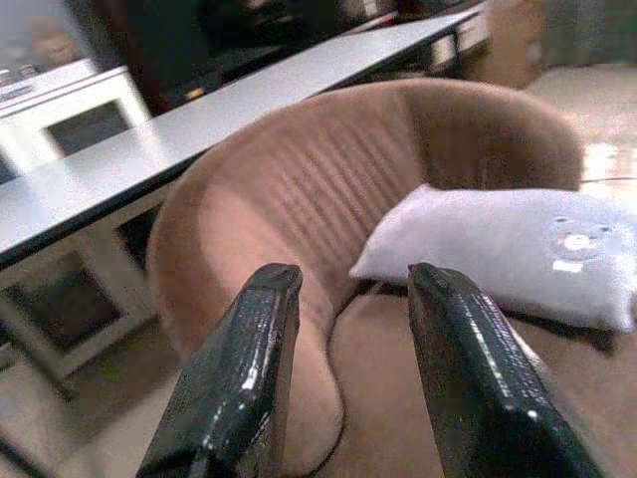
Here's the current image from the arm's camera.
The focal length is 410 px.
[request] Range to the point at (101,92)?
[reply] roughly 1275mm
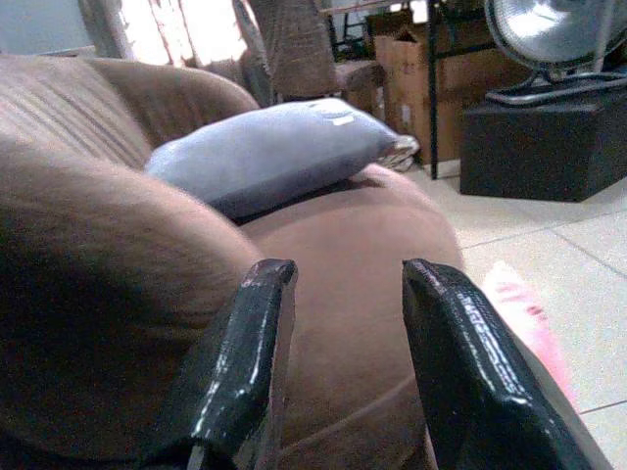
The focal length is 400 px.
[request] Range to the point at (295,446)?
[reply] roughly 369mm
